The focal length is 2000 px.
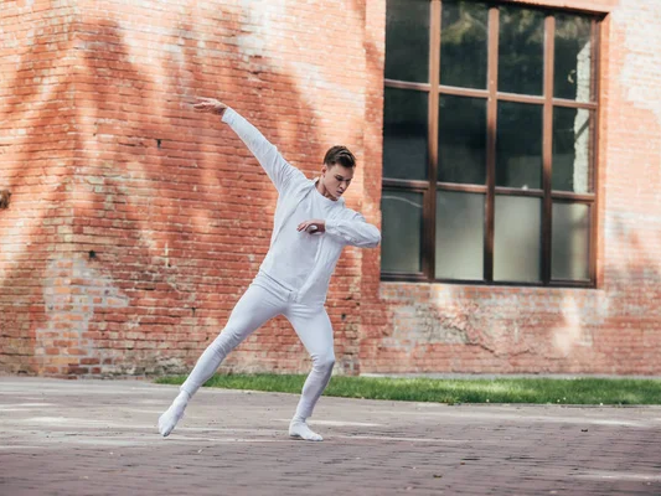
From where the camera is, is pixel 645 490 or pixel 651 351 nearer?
pixel 645 490

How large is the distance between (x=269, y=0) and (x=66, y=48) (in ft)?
9.11

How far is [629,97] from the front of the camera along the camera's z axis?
26.9m

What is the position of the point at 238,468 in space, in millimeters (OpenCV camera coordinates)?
(-451, 1081, 9832)

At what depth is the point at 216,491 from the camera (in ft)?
28.1

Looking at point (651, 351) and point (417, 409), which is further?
point (651, 351)

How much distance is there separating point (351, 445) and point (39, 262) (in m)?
9.39

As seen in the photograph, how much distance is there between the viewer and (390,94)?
81.2 feet

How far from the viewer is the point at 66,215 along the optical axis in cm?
2033

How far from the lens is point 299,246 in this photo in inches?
473

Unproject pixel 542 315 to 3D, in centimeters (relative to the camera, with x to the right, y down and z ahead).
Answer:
(275, 88, 2595)

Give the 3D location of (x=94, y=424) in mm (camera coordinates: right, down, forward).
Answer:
(-1522, 1141, 12926)

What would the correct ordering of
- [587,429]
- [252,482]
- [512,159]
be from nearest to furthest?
[252,482], [587,429], [512,159]

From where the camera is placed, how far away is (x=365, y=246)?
39.8 feet

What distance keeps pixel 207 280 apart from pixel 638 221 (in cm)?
768

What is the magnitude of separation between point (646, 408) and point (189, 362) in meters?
5.82

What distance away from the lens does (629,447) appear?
40.5 ft

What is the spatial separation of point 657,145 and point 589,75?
135 cm

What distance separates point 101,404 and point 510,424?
3238 mm

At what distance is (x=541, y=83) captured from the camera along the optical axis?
1044 inches

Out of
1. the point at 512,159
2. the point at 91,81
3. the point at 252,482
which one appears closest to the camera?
the point at 252,482

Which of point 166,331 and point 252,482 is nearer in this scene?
point 252,482

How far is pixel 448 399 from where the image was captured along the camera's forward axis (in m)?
17.4
